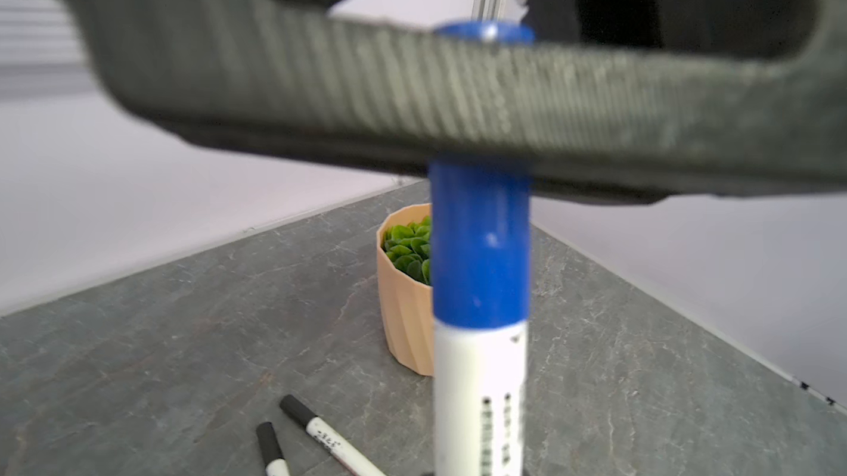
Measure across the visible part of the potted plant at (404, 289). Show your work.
Real span ≈ 14.4 cm
Endpoints: (403, 208), (406, 366)
Span in the image = √((406 - 403)² + (366 - 208)²) = 158 px
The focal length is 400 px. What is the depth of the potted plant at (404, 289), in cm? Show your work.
Depth = focal length · real span / span in the image = 400 · 14.4 / 158 = 36.5 cm
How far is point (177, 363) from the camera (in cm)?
36.6
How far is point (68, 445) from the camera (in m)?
0.300
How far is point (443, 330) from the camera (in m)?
0.051
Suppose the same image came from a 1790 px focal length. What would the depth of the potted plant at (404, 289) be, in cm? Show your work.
Depth = focal length · real span / span in the image = 1790 · 14.4 / 158 = 163.1 cm
